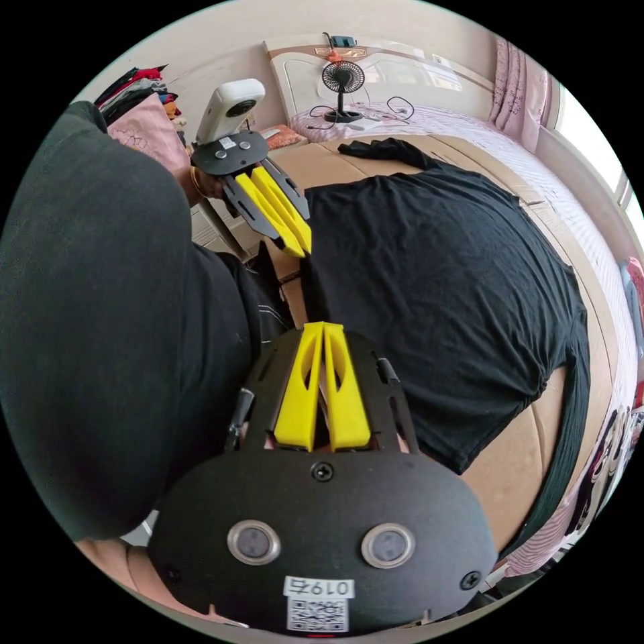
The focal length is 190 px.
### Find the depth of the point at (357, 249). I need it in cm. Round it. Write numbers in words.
twenty-seven centimetres

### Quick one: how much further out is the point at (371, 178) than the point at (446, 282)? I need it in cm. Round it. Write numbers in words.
nine centimetres

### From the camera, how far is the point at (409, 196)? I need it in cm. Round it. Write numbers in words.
thirty centimetres

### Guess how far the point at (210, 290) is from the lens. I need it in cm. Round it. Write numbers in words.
sixteen centimetres

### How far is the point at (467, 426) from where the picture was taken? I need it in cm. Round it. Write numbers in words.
seventeen centimetres

